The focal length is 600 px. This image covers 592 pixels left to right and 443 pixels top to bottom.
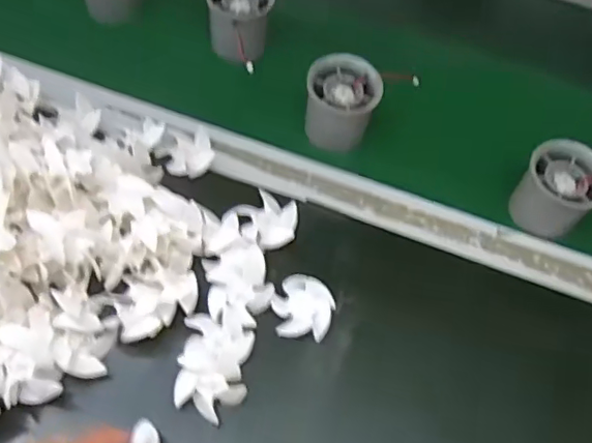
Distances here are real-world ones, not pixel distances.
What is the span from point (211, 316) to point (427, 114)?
0.49 meters

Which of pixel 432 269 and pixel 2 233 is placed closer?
pixel 2 233

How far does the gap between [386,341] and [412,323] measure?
0.076 feet

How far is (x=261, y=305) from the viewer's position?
0.40 m

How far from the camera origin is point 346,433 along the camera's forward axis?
16.38 inches

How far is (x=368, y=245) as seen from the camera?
0.44m

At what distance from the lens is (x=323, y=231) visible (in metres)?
0.43

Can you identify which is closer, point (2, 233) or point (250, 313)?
point (2, 233)

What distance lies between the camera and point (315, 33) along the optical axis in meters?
0.73

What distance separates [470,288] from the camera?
0.44 m

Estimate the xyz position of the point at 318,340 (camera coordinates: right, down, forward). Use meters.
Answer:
(0.015, 0.078, 0.395)

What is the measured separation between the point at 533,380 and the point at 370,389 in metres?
0.12

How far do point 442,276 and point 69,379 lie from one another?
0.869 feet

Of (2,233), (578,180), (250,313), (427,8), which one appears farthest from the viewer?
(427,8)

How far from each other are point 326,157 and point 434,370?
39.1cm

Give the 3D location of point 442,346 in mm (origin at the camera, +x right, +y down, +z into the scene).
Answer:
(107, 91, 436)

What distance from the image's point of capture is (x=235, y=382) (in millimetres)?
367

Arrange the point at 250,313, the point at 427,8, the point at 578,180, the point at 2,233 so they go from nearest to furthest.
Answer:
1. the point at 2,233
2. the point at 250,313
3. the point at 578,180
4. the point at 427,8

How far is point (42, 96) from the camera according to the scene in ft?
1.49

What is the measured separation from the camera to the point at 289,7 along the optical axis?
705mm

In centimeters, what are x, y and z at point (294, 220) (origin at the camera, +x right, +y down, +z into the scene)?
(-0.1, 0.0, 42.7)

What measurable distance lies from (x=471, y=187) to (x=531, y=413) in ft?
1.30

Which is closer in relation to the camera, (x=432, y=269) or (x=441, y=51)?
(x=432, y=269)
